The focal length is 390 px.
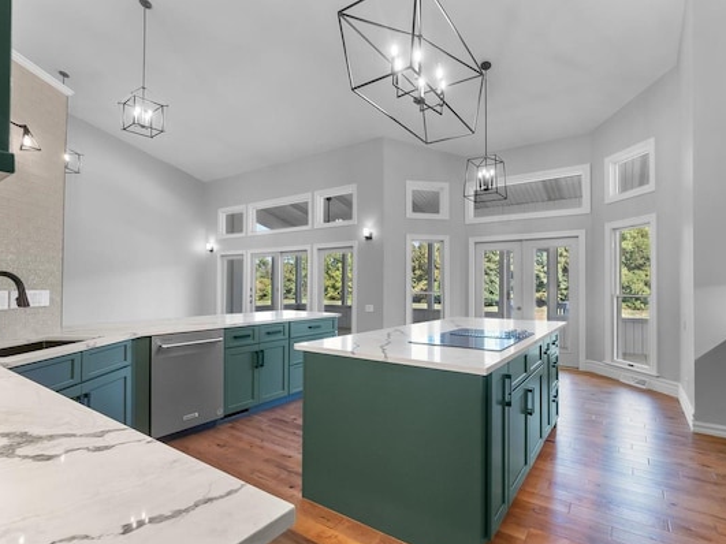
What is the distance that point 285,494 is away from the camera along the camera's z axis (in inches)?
93.1

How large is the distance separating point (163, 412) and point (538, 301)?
5205 mm

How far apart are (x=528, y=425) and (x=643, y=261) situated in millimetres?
3764

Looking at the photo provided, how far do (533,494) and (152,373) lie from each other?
2779 millimetres

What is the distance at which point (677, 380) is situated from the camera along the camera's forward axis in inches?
167

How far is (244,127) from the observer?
6.58m

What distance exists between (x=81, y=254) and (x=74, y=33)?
10.9 ft

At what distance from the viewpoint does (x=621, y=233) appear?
518cm

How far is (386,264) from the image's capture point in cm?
607

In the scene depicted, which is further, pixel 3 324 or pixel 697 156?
pixel 697 156

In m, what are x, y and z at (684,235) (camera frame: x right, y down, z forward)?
(3.20, -0.36, 3.75)

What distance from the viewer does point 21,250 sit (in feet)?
8.83

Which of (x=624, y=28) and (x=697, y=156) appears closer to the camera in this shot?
(x=697, y=156)

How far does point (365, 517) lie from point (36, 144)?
318cm

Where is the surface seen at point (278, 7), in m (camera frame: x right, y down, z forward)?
(-0.88, -2.76, 4.19)

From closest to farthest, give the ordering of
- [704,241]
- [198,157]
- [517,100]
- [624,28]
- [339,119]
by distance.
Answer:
[704,241] → [624,28] → [517,100] → [339,119] → [198,157]

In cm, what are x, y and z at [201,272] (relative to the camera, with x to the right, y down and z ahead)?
(-350, 2, 872)

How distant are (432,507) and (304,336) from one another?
2.59 meters

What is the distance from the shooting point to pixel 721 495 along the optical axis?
2229 mm

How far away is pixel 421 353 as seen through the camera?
77.7 inches

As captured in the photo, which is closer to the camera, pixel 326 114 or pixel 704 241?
pixel 704 241

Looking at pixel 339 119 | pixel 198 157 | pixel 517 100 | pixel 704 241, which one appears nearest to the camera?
pixel 704 241

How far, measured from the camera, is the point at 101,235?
7.02 meters
